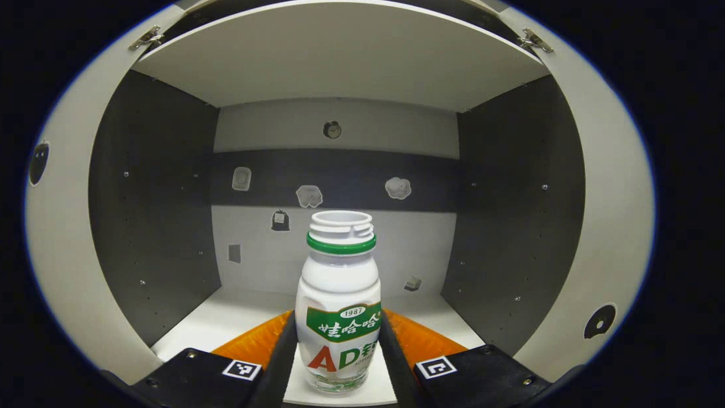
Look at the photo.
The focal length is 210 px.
point column 456, row 241 depth beyond point column 341, row 270	0.284 m
point column 230, row 255 depth beyond point column 271, row 313	0.046 m
point column 346, row 130 depth beyond point column 302, row 295	0.261 m
